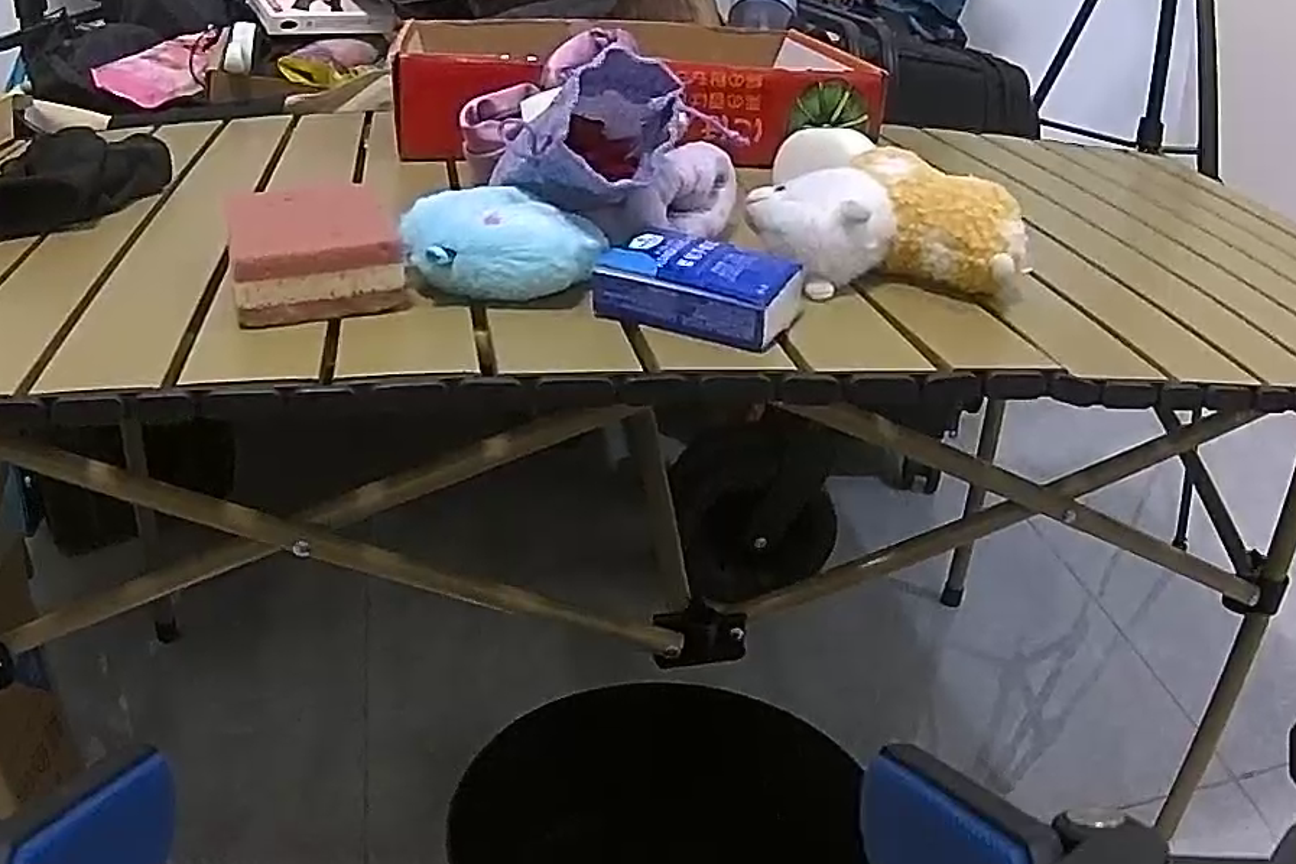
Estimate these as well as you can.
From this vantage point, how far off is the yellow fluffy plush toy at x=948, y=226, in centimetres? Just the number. 47.2
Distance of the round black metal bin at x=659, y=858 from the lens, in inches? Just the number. 25.0
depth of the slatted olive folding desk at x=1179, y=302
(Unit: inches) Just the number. 20.2
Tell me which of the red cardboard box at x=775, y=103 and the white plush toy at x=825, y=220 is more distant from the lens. red cardboard box
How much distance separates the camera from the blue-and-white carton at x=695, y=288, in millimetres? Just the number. 420
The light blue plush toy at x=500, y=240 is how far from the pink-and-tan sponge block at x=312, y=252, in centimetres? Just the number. 7.8
